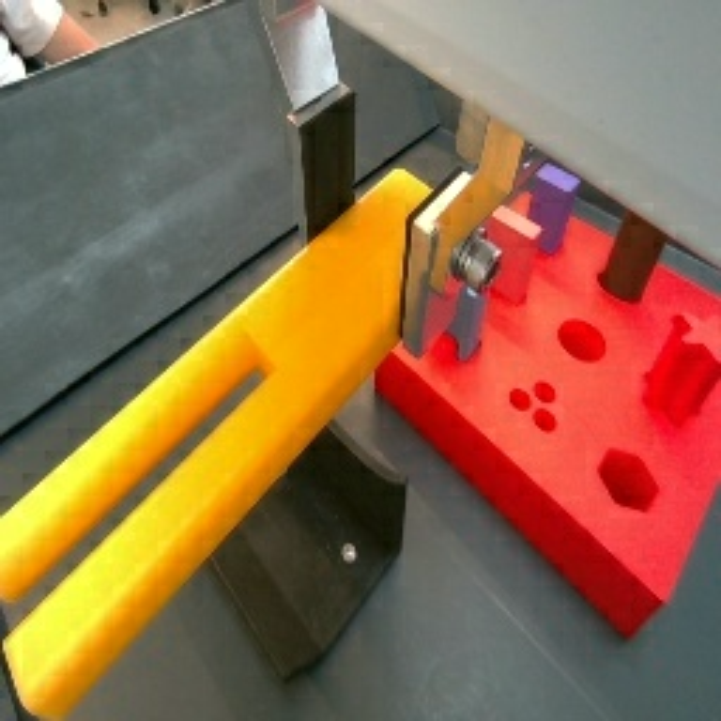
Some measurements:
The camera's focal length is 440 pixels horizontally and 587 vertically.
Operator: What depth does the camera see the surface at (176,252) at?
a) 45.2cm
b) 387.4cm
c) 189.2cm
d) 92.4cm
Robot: a
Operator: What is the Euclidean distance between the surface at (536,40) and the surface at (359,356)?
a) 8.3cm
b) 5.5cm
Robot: a
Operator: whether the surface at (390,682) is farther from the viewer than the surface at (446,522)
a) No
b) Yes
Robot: a
